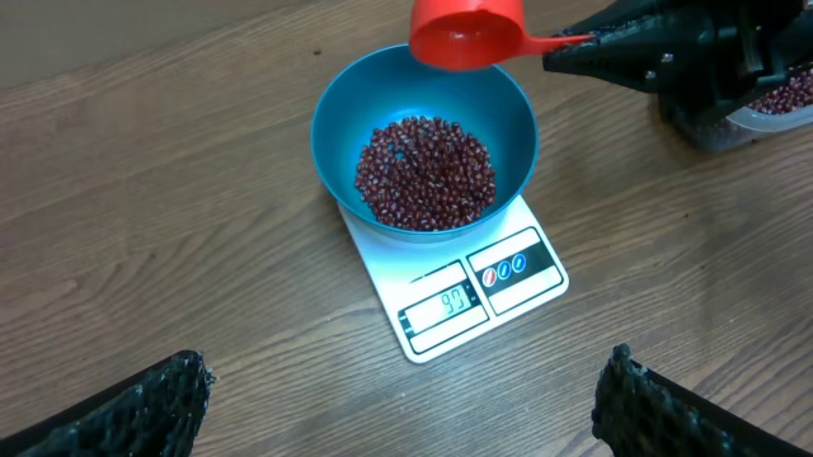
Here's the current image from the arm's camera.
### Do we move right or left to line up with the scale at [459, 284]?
right

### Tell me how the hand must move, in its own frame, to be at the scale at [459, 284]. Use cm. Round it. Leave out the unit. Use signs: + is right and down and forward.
[4, 12, 22]

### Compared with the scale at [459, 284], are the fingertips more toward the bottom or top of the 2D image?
bottom

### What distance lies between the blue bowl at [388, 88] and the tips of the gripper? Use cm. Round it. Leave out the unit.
30

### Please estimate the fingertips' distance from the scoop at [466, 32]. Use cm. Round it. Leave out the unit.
20

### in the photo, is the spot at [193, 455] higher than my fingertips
no

